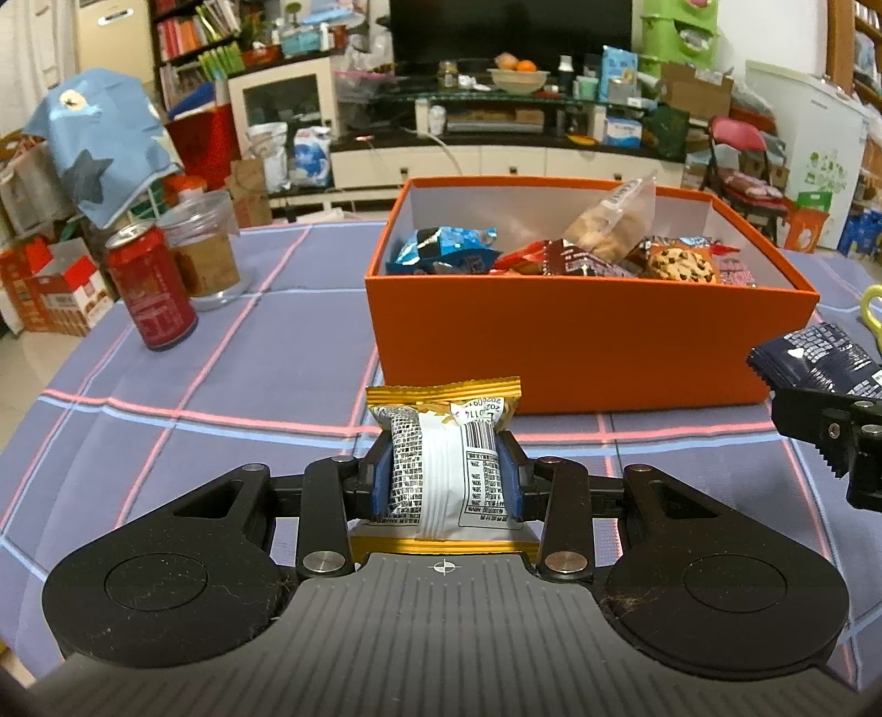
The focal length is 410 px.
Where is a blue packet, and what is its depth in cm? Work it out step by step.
Position in the image: (463, 250)
Edges: (399, 250), (495, 249)
Apparent span = √((495 − 399)² + (250 − 249)²) = 96 px
True span ≈ 6.1 cm
Distance = focal length × true span / apparent span = 410 × 6.1 / 96 = 26.1 cm
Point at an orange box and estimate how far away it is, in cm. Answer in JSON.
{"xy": [583, 342], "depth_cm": 21.6}
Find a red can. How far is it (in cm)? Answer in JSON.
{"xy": [142, 267], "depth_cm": 27.6}
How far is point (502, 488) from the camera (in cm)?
12.0
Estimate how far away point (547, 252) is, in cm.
24.8
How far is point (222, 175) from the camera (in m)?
1.462
